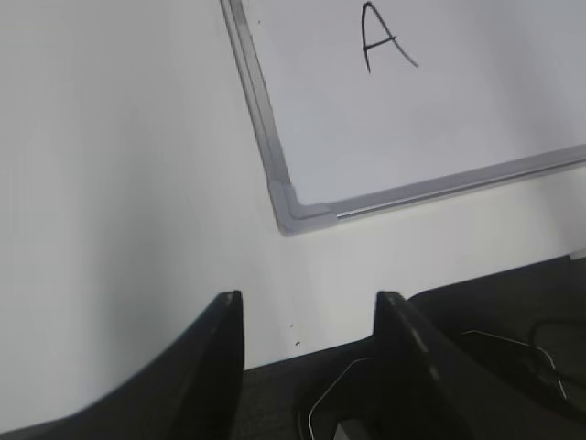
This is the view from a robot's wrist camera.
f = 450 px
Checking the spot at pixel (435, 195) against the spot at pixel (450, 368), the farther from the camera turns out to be the spot at pixel (435, 195).
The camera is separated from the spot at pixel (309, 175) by 394 mm.
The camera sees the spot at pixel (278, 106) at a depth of 409 mm.
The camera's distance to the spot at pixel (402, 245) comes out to 386 mm.
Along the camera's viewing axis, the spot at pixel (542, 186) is 403 mm out.
